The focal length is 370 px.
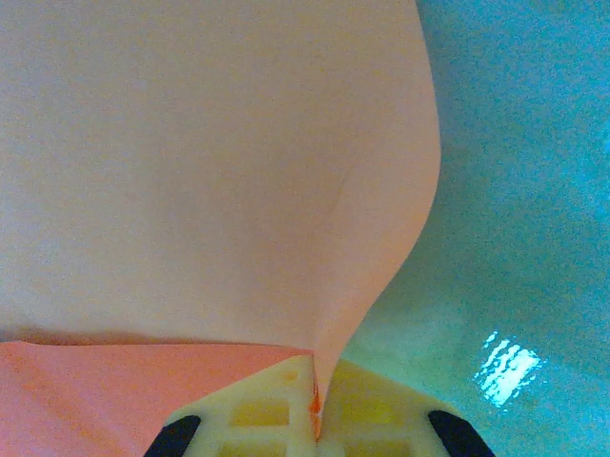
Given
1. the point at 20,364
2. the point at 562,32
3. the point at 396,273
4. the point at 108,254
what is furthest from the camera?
the point at 20,364

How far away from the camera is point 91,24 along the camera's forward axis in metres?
0.09

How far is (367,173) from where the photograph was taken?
0.08 meters

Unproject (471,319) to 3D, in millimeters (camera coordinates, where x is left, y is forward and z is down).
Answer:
(-35, 79, 19)

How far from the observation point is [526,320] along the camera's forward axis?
0.250 ft

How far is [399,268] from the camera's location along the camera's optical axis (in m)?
0.08

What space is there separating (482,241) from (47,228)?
137mm

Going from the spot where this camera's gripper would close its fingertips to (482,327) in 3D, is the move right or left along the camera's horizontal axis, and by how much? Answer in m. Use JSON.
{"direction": "right", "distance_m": 0.036}

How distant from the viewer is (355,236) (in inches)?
3.36

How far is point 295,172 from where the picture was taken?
0.274 feet

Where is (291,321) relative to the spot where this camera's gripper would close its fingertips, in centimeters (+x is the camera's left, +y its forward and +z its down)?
(0.6, 0.8, -1.1)

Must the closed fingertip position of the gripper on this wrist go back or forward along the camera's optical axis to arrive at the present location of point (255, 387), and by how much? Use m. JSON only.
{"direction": "back", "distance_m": 0.018}

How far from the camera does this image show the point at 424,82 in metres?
0.07

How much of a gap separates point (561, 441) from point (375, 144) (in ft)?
0.26

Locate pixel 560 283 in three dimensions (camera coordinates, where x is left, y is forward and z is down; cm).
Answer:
(-5.0, 7.2, 1.1)

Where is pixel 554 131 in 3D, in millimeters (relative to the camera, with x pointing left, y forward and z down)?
(-43, 65, -17)

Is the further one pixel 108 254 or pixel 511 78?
pixel 108 254

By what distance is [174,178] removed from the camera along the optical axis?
3.81 inches

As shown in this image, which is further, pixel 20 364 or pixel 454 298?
pixel 20 364

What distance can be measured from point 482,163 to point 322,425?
5.5 centimetres

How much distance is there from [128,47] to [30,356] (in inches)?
4.98

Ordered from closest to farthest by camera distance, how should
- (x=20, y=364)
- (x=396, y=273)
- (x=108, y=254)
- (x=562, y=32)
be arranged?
(x=562, y=32), (x=396, y=273), (x=108, y=254), (x=20, y=364)

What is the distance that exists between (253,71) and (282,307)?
59 mm

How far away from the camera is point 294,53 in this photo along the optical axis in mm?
76

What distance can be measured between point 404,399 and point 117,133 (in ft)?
0.32

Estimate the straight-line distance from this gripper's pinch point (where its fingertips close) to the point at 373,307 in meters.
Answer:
0.02

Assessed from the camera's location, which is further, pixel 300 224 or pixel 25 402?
pixel 25 402
